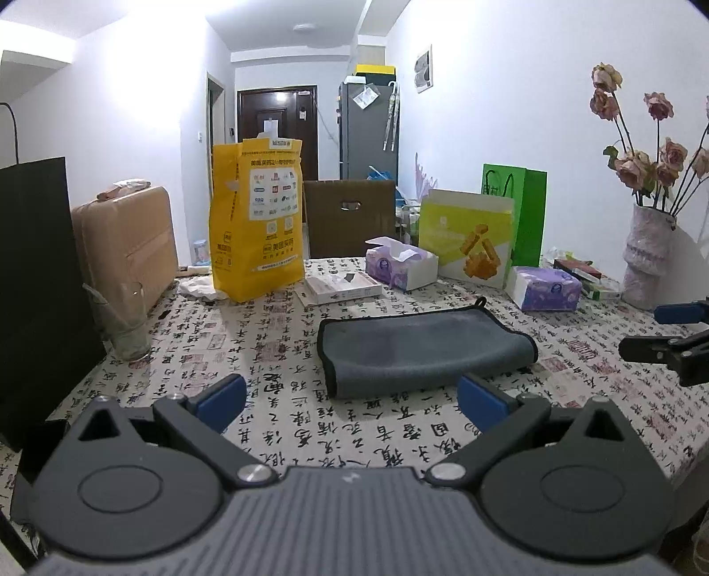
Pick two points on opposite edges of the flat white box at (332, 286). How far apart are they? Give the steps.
Actual span: about 15.9 cm
Edges: (297, 292), (375, 280)
Span in the image = sqrt((375 - 297)^2 + (292 - 280)^2) = 79 px
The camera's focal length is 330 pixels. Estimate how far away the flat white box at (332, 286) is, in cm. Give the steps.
Depth = focal length * actual span / span in the image = 330 * 15.9 / 79 = 66.4 cm
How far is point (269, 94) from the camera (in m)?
4.10
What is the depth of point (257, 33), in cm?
296.8
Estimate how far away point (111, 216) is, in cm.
42.1
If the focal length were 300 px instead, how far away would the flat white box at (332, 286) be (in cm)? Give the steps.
Depth = focal length * actual span / span in the image = 300 * 15.9 / 79 = 60.4 cm
